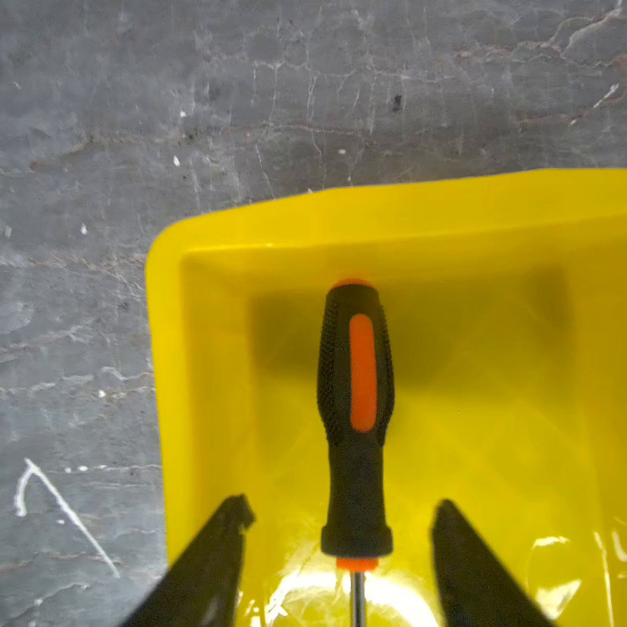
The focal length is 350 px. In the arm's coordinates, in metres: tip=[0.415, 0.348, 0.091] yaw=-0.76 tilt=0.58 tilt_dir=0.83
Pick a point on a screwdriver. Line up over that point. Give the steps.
Screwdriver: pixel (355, 353)
Spot straight below the gripper: (339, 487)
Error right in the image ≈ 0.005 m
Error up in the image ≈ 0.039 m
Image right, in the arm's axes = (cos(yaw), sin(yaw)) = (cos(-0.76), sin(-0.76)) = (0.725, -0.689)
Image up, in the arm's axes = (-sin(yaw), cos(yaw)) = (0.689, 0.725)
Move = error right · image right + error up · image up = 0.005 · (0.725, -0.689) + 0.039 · (0.689, 0.725) = (0.030, 0.025) m
Target = tip + move = (0.415, 0.348) + (0.030, 0.025) = (0.445, 0.373) m
Distance to move = √(0.030² + 0.025²) = 0.039 m
Lined up already (within 0.02 m)? 0.039 ≥ 0.02, so no
